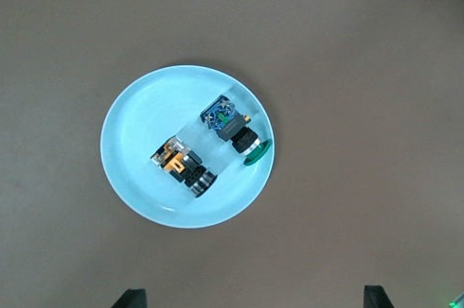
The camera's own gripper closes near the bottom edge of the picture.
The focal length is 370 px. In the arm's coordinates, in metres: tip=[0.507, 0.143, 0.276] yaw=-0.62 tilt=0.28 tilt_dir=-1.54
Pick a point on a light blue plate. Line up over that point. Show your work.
Light blue plate: at (160, 107)
Going straight down, the gripper lands at: (230, 143)
Error right in the picture ≈ -0.073 m
Error up in the picture ≈ 0.042 m
Picture right, in the arm's axes = (cos(yaw), sin(yaw)) = (cos(-0.62), sin(-0.62)) = (0.814, -0.581)
Picture up, in the arm's axes = (-sin(yaw), cos(yaw)) = (0.581, 0.814)
Move = error right × picture right + error up × picture up = -0.073 × (0.814, -0.581) + 0.042 × (0.581, 0.814) = (-0.035, 0.077) m
Goal = tip + move = (0.507, 0.143) + (-0.035, 0.077) = (0.472, 0.220) m
Distance to move = √((-0.035)² + 0.077²) = 0.085 m
Lined up before moving (within 0.02 m)? 0.085 ≥ 0.02, so no
